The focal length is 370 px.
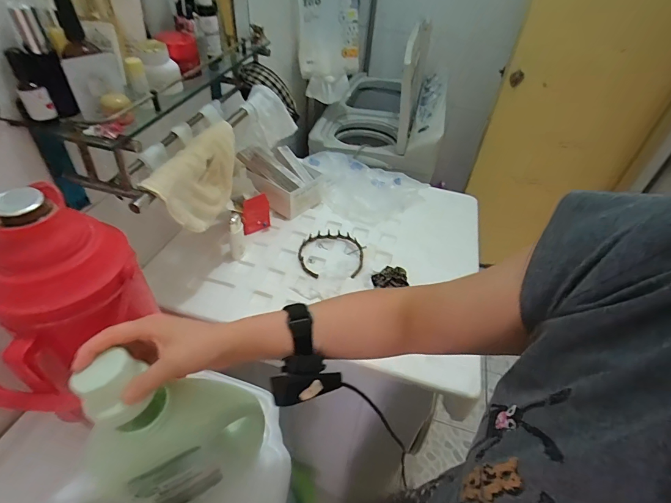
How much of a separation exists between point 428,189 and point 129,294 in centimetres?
79.7

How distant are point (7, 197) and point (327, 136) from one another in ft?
3.453

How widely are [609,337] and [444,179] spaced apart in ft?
6.468

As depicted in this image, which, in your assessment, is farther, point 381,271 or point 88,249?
point 381,271

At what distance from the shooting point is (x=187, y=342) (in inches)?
13.68

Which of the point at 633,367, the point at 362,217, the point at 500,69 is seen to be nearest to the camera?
the point at 633,367

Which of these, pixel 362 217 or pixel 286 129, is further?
pixel 362 217

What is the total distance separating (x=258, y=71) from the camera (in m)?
0.792

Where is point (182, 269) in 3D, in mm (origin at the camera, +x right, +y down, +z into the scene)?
(-327, 38, 783)

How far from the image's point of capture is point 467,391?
1.976 feet

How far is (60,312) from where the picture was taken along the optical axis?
0.395 m

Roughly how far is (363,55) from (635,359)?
1.872m

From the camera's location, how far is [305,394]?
36.5 cm

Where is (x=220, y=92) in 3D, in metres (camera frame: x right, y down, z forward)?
(-0.274, -0.380, 0.876)

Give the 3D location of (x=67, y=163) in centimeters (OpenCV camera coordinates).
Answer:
(-39.0, -12.7, 53.3)

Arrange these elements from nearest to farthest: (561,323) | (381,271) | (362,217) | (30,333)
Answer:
(561,323)
(30,333)
(381,271)
(362,217)

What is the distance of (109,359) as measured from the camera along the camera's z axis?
0.326m

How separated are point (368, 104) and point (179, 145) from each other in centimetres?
154.4

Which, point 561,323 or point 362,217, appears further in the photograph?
point 362,217

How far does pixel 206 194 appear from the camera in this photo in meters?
0.636

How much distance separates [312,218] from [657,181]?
6.668 ft

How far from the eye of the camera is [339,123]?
1.452 meters

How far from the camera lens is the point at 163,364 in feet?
1.102
